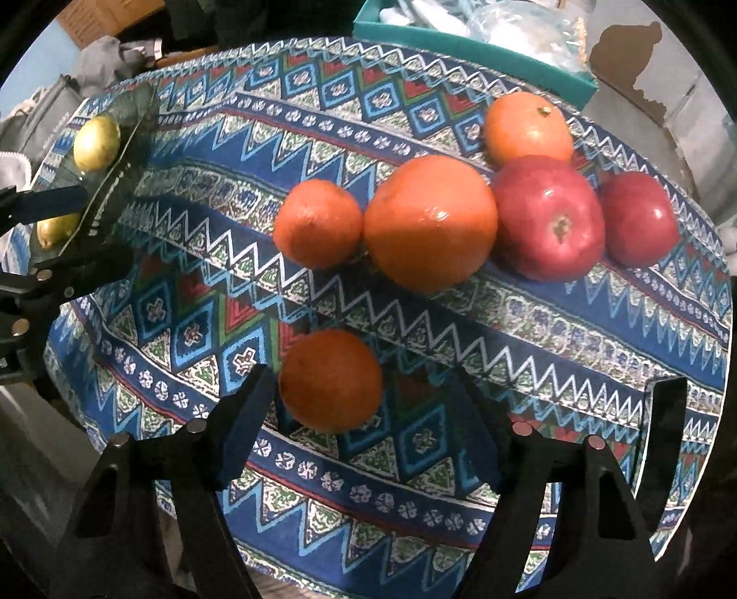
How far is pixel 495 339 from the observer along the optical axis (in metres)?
0.15

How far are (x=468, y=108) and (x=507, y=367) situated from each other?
0.19 m

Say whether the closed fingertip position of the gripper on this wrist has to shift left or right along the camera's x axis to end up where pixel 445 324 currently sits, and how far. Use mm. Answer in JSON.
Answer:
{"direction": "right", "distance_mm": 48}

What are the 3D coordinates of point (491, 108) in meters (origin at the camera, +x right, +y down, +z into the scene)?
(0.089, -0.126, 0.141)

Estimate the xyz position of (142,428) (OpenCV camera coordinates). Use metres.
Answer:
(-0.135, 0.082, 0.127)

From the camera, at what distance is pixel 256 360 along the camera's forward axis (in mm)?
148

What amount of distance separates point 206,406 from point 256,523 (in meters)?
0.07

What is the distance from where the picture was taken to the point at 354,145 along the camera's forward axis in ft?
0.57

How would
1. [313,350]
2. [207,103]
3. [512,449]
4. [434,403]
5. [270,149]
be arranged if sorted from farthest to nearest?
[207,103], [270,149], [434,403], [313,350], [512,449]

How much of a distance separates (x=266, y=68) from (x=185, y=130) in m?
0.09

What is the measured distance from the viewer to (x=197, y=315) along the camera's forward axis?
0.489 ft

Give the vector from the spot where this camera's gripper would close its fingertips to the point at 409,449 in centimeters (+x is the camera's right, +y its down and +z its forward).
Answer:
(2.7, 4.4, 0.6)

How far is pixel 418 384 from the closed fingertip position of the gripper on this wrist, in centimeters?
3.8

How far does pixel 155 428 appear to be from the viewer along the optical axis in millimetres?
130

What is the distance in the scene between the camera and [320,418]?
110 mm

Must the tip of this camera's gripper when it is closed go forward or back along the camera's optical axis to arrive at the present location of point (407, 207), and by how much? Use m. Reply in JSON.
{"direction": "back", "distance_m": 0.020}

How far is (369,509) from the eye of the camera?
12.1 centimetres

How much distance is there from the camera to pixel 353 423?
0.11 meters

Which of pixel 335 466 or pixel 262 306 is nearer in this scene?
pixel 335 466

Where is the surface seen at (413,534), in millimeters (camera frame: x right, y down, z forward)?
(31, 128, 112)

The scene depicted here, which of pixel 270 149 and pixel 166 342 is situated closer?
pixel 166 342

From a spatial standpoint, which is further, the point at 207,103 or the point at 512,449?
the point at 207,103

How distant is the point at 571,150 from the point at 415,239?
0.13 meters

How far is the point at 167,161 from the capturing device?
18.5 cm

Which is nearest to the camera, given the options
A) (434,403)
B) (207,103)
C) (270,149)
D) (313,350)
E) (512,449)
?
(512,449)

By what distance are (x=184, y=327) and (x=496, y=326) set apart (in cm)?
18.3
